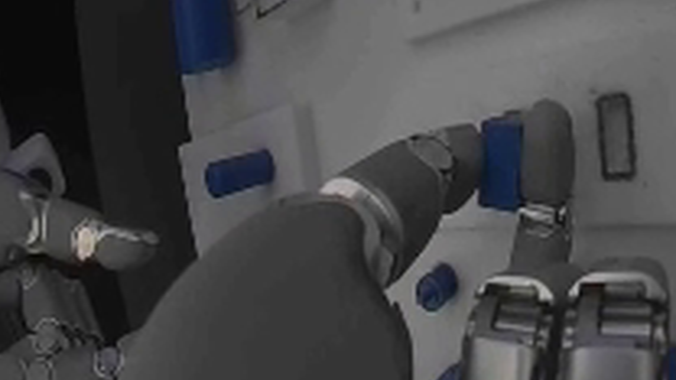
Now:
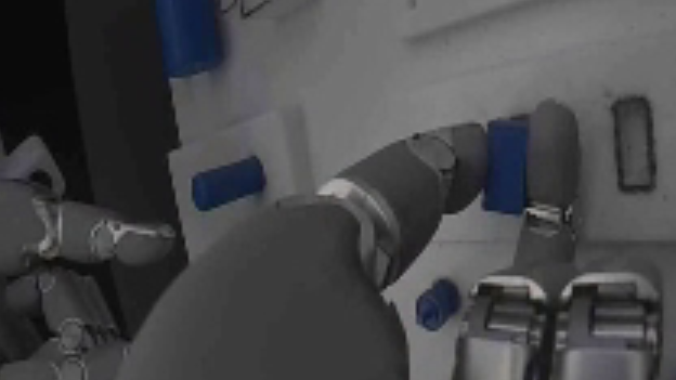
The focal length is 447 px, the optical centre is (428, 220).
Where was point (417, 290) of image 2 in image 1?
[417, 276]
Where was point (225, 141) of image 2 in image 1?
[237, 134]
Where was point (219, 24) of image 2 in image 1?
[233, 24]
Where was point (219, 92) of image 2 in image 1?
[231, 88]
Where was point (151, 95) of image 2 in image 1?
[163, 90]
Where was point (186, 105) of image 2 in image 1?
[199, 101]
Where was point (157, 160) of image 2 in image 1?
[166, 154]
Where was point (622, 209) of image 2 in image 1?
[605, 196]
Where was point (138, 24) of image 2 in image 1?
[151, 23]
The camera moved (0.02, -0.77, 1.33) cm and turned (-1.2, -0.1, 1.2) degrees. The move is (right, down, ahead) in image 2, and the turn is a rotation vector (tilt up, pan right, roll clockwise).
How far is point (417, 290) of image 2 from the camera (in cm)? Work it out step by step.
In image 1: (417, 276)
Lens distortion: too large to triangulate
Estimated depth ≈ 18.5 cm
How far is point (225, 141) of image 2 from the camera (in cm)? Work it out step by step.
In image 1: (237, 134)
Lens distortion: too large to triangulate
Estimated depth ≈ 22.8 cm
